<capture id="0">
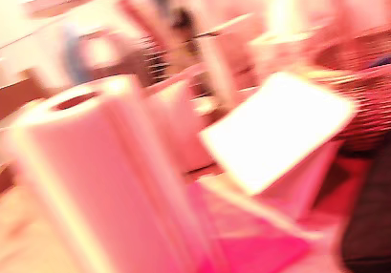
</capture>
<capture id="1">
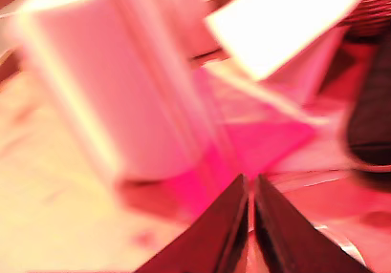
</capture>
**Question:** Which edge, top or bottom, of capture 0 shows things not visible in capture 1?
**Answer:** top

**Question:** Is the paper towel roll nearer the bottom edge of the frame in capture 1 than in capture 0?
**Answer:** no

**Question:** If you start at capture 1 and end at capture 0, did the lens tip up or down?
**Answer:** up

